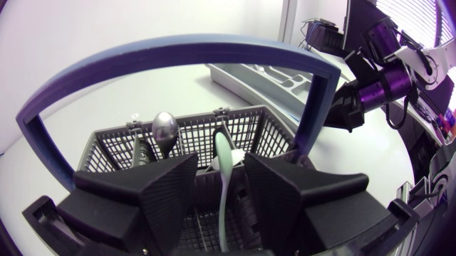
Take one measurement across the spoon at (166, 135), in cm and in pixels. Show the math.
True span ≈ 2.8 cm
Edge pixels: (152, 135), (177, 135)
Span in pixels = 177 - 152 = 25 px
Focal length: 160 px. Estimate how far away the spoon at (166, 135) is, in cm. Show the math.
Depth = focal length * true span / span in pixels = 160 * 2.8 / 25 = 17.9 cm
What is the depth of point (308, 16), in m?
1.345
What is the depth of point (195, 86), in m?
0.462
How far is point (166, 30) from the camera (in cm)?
55.1
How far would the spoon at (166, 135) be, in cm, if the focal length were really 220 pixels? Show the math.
Depth = focal length * true span / span in pixels = 220 * 2.8 / 25 = 24.6 cm
